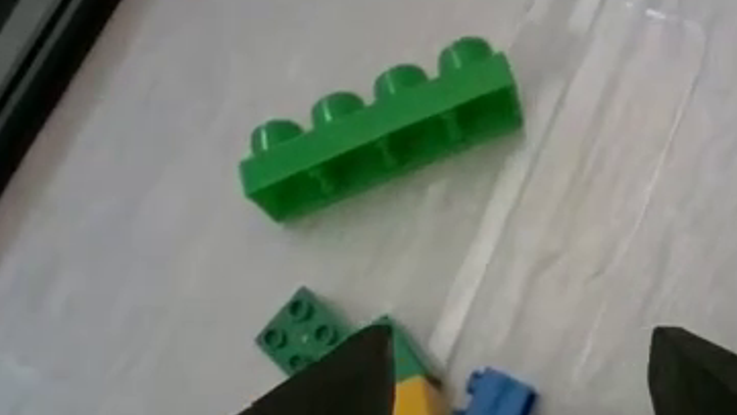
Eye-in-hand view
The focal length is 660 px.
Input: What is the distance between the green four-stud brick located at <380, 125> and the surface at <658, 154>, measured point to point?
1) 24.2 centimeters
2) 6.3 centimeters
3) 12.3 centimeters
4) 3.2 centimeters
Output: 3)
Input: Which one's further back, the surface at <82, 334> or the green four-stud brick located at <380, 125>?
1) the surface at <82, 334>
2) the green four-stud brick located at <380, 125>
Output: 1)
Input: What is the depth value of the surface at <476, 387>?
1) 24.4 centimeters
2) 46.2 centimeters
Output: 1)
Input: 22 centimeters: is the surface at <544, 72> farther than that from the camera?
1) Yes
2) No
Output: 1)
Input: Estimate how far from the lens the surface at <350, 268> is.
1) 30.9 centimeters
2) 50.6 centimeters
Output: 1)
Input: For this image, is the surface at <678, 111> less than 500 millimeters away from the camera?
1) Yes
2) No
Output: 1)
